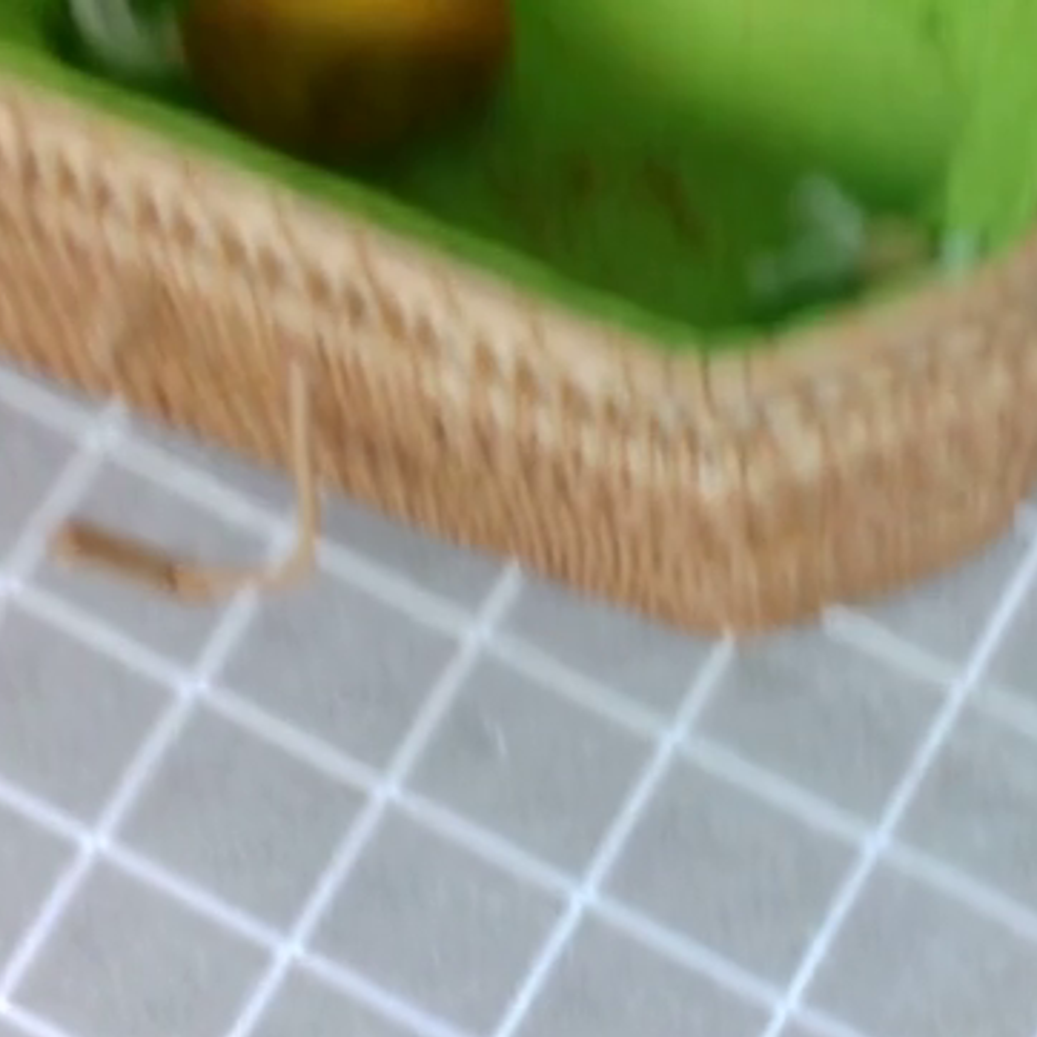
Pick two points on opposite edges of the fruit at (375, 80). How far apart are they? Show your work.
Actual span ≈ 6.3 cm
Opposite edges: (196, 80), (497, 80)
Apparent span = 497 − 196 = 301 px
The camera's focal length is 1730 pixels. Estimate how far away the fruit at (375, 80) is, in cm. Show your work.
Distance from the camera = focal length × actual span / apparent span = 1730 × 6.3 / 301 = 36.2 cm
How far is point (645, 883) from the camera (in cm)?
36.4
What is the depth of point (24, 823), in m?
0.367
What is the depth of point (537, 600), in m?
0.372
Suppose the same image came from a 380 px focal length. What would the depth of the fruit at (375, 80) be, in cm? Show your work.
Distance from the camera = focal length × actual span / apparent span = 380 × 6.3 / 301 = 8.0 cm
